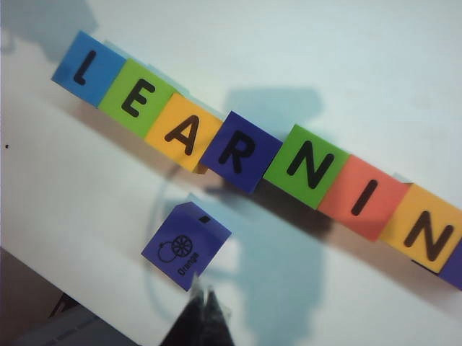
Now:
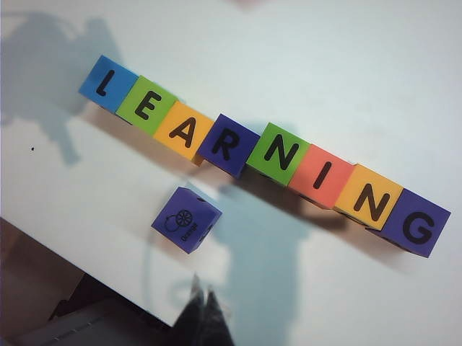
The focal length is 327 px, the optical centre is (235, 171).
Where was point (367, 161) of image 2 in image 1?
[418, 173]
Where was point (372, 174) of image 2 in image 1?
[432, 198]
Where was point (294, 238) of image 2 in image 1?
[320, 267]
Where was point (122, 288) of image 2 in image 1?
[110, 317]
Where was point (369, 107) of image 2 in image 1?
[425, 104]
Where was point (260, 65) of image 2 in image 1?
[284, 46]
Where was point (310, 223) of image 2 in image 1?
[340, 249]
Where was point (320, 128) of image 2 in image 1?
[359, 129]
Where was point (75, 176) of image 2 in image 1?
[55, 181]
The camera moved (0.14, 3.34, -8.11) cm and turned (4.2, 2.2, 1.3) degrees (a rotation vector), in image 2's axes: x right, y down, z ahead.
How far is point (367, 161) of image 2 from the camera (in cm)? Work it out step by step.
In image 1: (418, 173)
Lens distortion: small
With the camera's turn undone = (418, 173) rotated by (-4.2, -2.2, -1.3) degrees = (403, 193)
Shift in x = 403 − 367 = 36 px
Pixels from centre = 403 − 235 = 168 px
Depth = (focal length × move right − pixels from centre × move ahead) ÷ shift = (327 × 0.14 − 168 × (-8.11)) ÷ 36 = (45.78 − (-1362.48)) ÷ 36 = 1408.26 ÷ 36 = 39.1 cm
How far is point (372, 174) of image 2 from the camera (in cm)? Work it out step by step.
In image 1: (432, 198)
Lens distortion: small
With the camera's turn undone = (432, 198) rotated by (-4.2, -2.2, -1.3) degrees = (418, 217)
Shift in x = 418 − 372 = 46 px
Pixels from centre = 418 − 235 = 183 px
Depth = (focal length × move right − pixels from centre × move ahead) ÷ shift = (327 × 0.14 − 183 × (-8.11)) ÷ 46 = (45.78 − (-1484.13)) ÷ 46 = 1529.91 ÷ 46 = 33.3 cm
